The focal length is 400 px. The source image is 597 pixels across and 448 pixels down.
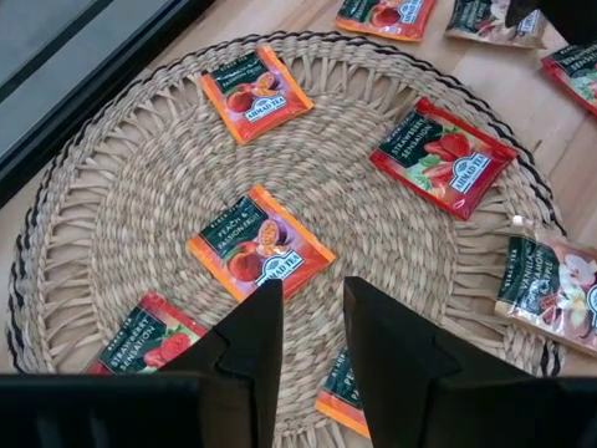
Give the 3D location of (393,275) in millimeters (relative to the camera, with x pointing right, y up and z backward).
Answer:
(59, -32, -253)

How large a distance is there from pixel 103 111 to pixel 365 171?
223mm

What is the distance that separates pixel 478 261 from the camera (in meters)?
0.252

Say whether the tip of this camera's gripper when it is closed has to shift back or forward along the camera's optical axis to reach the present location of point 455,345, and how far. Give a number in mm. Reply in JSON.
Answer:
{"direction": "back", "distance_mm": 41}

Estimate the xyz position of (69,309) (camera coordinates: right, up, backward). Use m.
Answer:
(-0.156, -0.058, -0.265)

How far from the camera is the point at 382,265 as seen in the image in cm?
25.5

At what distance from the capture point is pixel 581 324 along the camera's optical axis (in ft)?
0.745

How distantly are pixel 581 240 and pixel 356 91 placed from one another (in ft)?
0.597

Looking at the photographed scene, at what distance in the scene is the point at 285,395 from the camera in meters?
0.229

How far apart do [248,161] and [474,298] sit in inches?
6.92

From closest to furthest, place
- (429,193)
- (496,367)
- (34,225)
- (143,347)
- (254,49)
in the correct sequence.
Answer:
1. (496,367)
2. (143,347)
3. (429,193)
4. (34,225)
5. (254,49)

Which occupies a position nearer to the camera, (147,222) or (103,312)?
(103,312)

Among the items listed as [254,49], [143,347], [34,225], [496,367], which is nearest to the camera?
[496,367]

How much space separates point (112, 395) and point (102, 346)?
0.822 ft

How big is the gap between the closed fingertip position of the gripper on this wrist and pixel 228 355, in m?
0.048

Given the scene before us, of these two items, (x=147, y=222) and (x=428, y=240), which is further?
(x=147, y=222)

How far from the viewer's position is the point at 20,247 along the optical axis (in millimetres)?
287

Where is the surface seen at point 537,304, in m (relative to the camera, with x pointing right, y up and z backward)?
(0.132, -0.045, -0.228)

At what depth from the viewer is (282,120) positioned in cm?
30.2

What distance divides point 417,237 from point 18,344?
273 millimetres

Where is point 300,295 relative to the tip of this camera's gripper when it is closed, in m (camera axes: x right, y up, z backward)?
(-0.004, -0.024, -0.141)

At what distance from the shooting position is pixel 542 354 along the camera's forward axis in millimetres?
227

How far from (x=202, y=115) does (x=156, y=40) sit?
99mm

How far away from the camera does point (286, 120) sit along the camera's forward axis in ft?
0.994

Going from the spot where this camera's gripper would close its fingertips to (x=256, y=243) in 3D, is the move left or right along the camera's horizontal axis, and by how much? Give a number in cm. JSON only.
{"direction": "left", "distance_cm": 3.2}

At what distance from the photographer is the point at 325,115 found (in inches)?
12.06

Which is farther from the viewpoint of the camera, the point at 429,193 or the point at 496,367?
the point at 429,193
